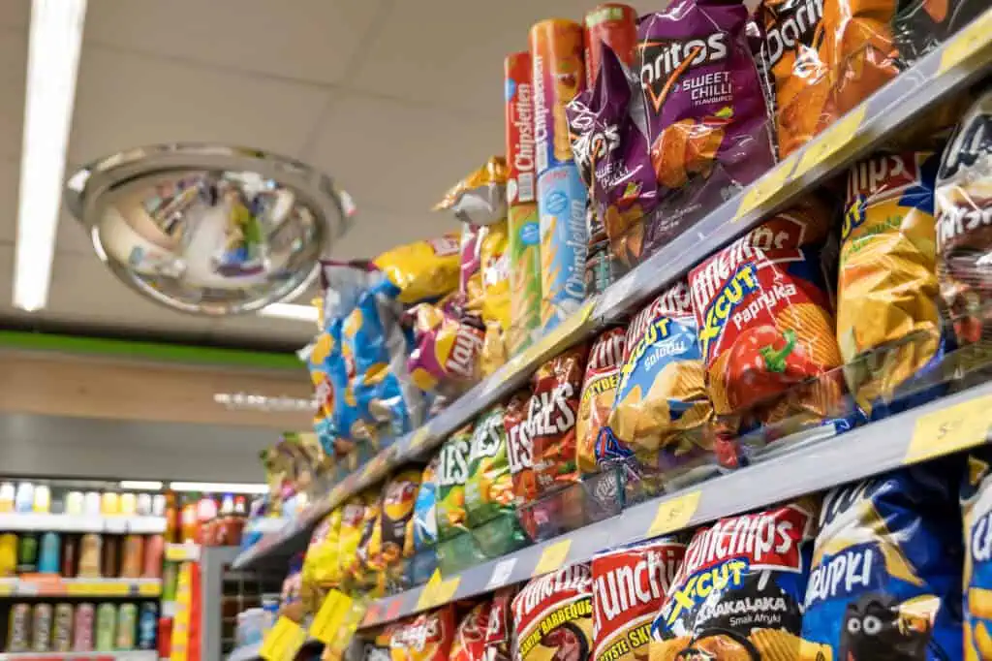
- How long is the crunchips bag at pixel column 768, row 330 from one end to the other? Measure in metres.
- roughly 0.28 m
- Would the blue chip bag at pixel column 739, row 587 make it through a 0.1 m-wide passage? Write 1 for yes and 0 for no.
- 0
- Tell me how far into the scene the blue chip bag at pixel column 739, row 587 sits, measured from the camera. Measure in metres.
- roughly 1.73 m
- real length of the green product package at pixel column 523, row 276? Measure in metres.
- roughly 0.22 m
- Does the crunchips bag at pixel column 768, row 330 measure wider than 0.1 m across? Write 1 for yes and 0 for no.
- 1
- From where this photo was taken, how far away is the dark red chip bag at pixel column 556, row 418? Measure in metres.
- roughly 2.23 m
